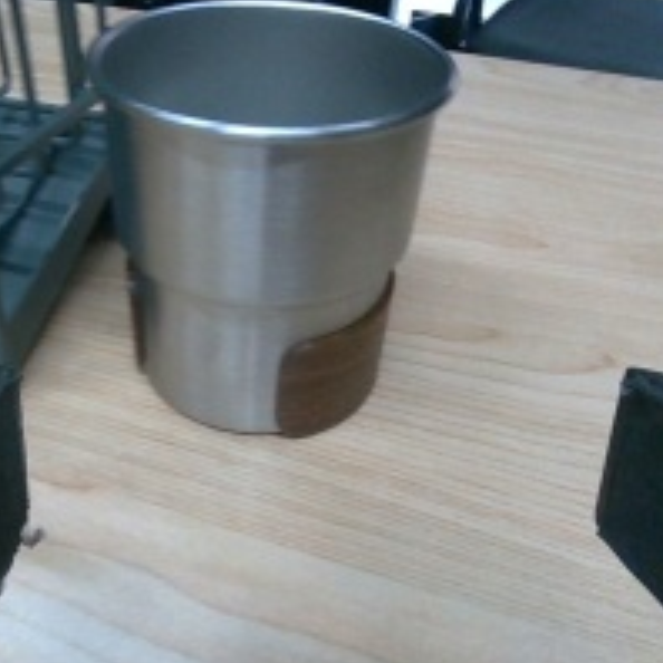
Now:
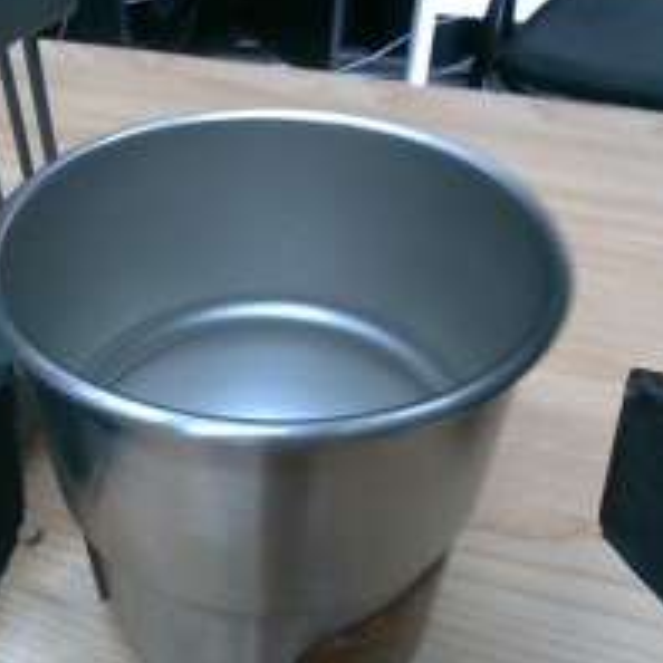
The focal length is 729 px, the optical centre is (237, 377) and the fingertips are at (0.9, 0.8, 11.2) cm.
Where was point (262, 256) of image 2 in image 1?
[260, 91]
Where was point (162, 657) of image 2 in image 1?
[186, 382]
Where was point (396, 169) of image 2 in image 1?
[353, 40]
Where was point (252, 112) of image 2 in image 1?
[255, 2]
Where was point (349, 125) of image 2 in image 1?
[324, 11]
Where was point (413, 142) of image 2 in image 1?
[367, 20]
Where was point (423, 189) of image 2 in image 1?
[370, 51]
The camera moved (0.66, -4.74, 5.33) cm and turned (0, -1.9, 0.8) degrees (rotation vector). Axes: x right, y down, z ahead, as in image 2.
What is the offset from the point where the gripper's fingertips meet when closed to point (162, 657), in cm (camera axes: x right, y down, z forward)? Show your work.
Same point in image 1: (186, 382)
Lens distortion: small
Corrected for the turn = (186, 382) rotated by (0, 1.9, -0.8) degrees = (210, 383)
Parallax in y = 383 − 657 = -274 px
Pixels from centre = 383 − 377 = 6 px
Depth = (focal length × move down − pixels from centre × move ahead) ÷ parallax = (729 × (-4.74) − 6 × 5.33) ÷ (-274) = (-3455.46 − 31.98) ÷ (-274) = -3487.44 ÷ (-274) = 12.7 cm
Right of the camera = (x − centre x) × depth ÷ focal length = (162 − 237) × 12.7 ÷ 729 = -1.3 cm
Down from the camera = (y − centre y) × depth ÷ focal length = (657 − 377) × 12.7 ÷ 729 = 4.9 cm
Offset = (right, down, depth) − fingertips = (-1.3, 4.9, 12.7) − (0.9, 0.8, 11.2) = (-2.2, 4.1, 1.5) cm
Between the fingers? no
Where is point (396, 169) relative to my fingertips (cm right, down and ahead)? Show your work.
Same point in image 1: (353, 40)
Lens distortion: small
Corrected for the turn = (353, 40) rotated by (0, 1.9, -0.8) degrees = (373, 36)
Parallax in y = 36 − 169 = -133 px
Pixels from centre = 36 − 377 = -341 px
Depth = (focal length × move down − pixels from centre × move ahead) ÷ parallax = (729 × (-4.74) − (-341) × 5.33) ÷ (-133) = (-3455.46 − (-1817.53)) ÷ (-133) = -1637.93 ÷ (-133) = 12.3 cm
Right of the camera = (x − centre x) × depth ÷ focal length = (396 − 237) × 12.3 ÷ 729 = 2.7 cm
Down from the camera = (y − centre y) × depth ÷ focal length = (169 − 377) × 12.3 ÷ 729 = -3.5 cm
Offset = (right, down, depth) − fingertips = (2.7, -3.5, 12.3) − (0.9, 0.8, 11.2) = (1.8, -4.3, 1.1) cm
Between the fingers? no
